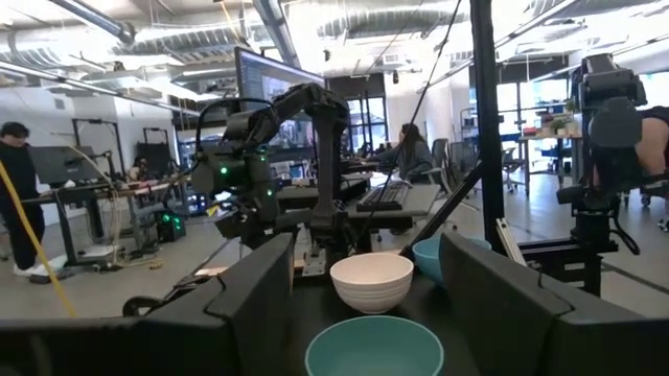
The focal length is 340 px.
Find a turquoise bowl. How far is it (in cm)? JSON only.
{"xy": [372, 345], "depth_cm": 43.4}
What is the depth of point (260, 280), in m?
0.074
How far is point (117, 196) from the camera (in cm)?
421.8
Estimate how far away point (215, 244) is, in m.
4.485
